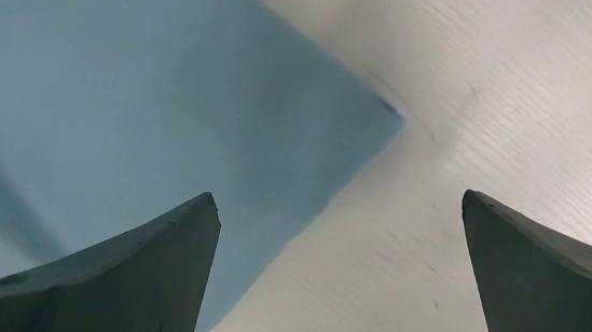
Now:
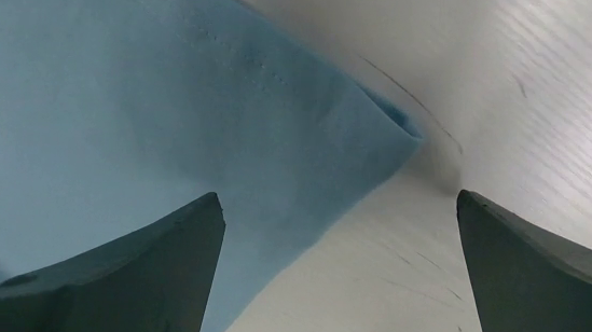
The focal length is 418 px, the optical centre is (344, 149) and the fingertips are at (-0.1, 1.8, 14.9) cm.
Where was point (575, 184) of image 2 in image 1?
[516, 167]
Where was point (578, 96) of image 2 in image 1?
[513, 98]
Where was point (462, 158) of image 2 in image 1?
[434, 146]
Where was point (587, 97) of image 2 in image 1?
[518, 99]
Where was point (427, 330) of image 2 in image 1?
[410, 305]
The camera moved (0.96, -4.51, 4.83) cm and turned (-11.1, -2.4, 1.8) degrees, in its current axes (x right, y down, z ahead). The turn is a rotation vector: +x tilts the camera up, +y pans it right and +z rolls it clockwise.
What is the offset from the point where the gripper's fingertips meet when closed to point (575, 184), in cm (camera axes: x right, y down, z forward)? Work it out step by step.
Same point in image 1: (516, 167)
Lens distortion: small
Corrected for the turn = (516, 167) rotated by (11.1, 2.4, -1.8) degrees = (538, 79)
Disparity in y = 79 − 184 = -105 px
Pixels from centre = 79 − 149 = -70 px
Depth = (focal length × move down − pixels from centre × move ahead) ÷ disparity = (418 × (-4.51) − (-70) × 4.83) ÷ (-105) = (-1885.18 − (-338.1)) ÷ (-105) = -1547.08 ÷ (-105) = 14.7 cm
Right of the camera = (x − centre x) × depth ÷ focal length = (575 − 344) × 14.7 ÷ 418 = 8.1 cm
Down from the camera = (y − centre y) × depth ÷ focal length = (184 − 149) × 14.7 ÷ 418 = 1.2 cm
From the fingertips = (right, down, depth) − fingertips = (8.1, 1.2, 14.7) − (-0.1, 1.8, 14.9) = (8.2, -0.6, -0.2) cm
Between the fingers? no
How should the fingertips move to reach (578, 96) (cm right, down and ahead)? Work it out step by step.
Same point in image 1: (513, 98)
Lens distortion: small
Corrected for the turn = (513, 98) rotated by (11.1, 2.4, -1.8) degrees = (539, 5)
Disparity in y = 5 − 96 = -91 px
Pixels from centre = 5 − 149 = -144 px
Depth = (focal length × move down − pixels from centre × move ahead) ÷ disparity = (418 × (-4.51) − (-144) × 4.83) ÷ (-91) = (-1885.18 − (-695.52)) ÷ (-91) = -1189.66 ÷ (-91) = 13.1 cm
Right of the camera = (x − centre x) × depth ÷ focal length = (578 − 344) × 13.1 ÷ 418 = 7.3 cm
Down from the camera = (y − centre y) × depth ÷ focal length = (96 − 149) × 13.1 ÷ 418 = -1.7 cm
From the fingertips = (right, down, depth) − fingertips = (7.3, -1.7, 13.1) − (-0.1, 1.8, 14.9) = (7.4, -3.5, -1.8) cm
Between the fingers? no
